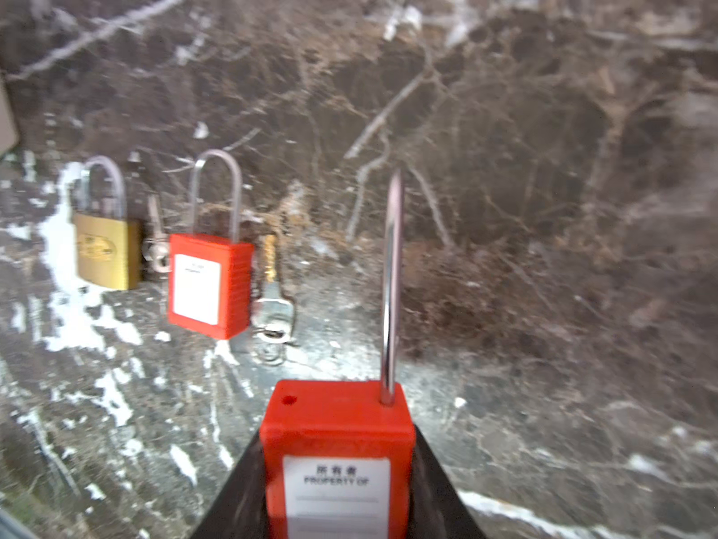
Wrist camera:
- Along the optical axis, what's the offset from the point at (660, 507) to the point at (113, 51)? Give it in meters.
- 0.04 m.
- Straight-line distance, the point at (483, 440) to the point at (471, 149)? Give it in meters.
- 0.12 m.
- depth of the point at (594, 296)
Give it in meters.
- 0.12 m.
